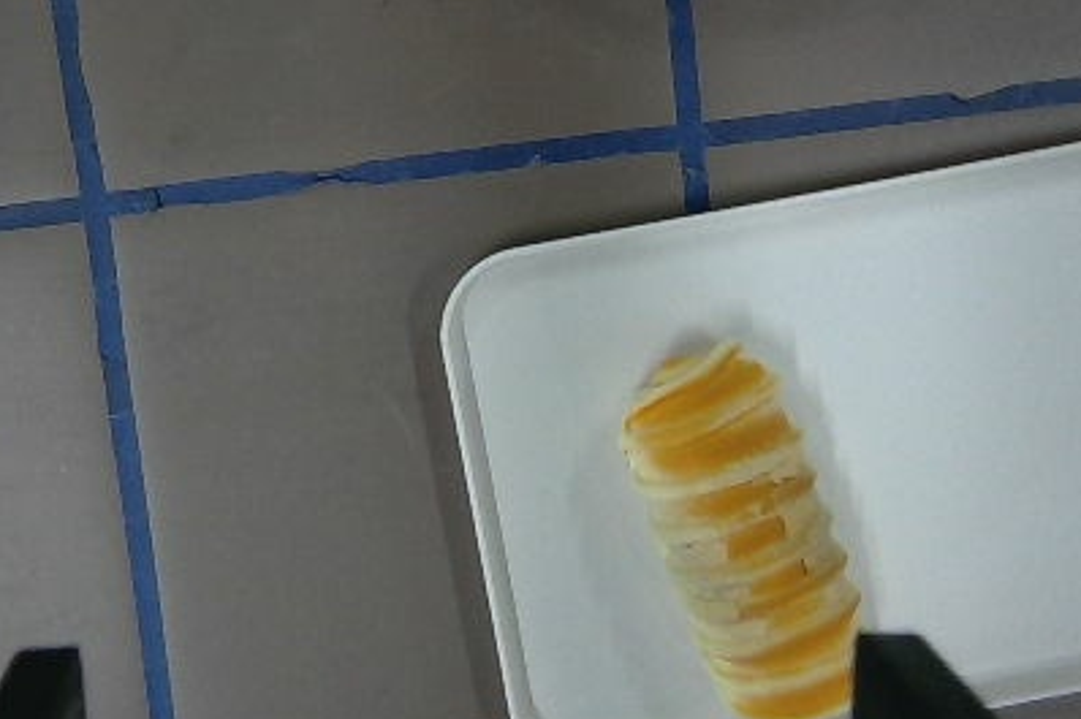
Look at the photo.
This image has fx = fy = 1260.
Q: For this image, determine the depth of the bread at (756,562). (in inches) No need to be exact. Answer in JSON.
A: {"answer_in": 18}
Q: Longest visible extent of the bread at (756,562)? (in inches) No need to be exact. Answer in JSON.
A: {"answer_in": 6}
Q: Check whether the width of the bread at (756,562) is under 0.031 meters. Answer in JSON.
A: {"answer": false}
